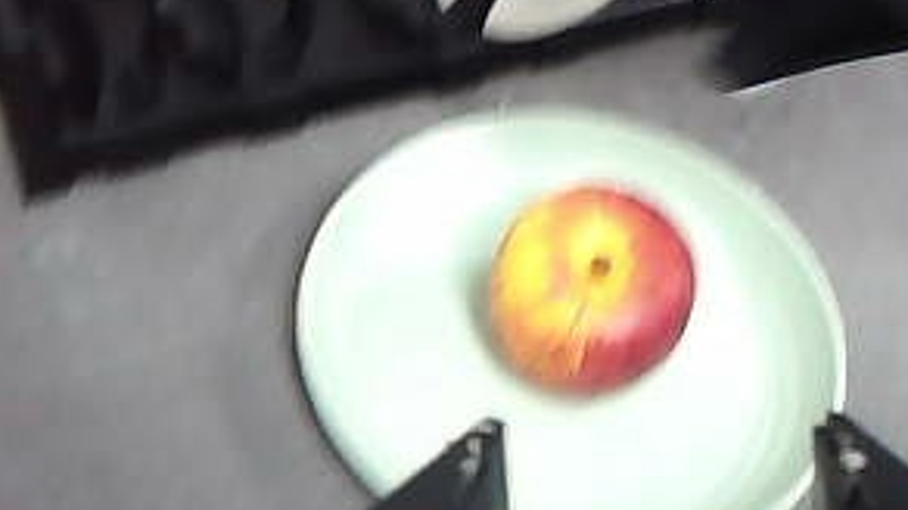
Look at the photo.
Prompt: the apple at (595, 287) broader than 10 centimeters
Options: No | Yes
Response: No

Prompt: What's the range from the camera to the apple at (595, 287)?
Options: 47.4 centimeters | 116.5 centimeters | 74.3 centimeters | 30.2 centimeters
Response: 47.4 centimeters

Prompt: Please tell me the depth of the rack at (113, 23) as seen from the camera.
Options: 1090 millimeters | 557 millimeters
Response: 557 millimeters

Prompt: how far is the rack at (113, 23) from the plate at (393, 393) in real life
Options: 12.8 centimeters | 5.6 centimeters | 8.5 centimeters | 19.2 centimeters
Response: 19.2 centimeters

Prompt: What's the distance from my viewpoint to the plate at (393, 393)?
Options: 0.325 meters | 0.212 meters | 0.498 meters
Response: 0.498 meters

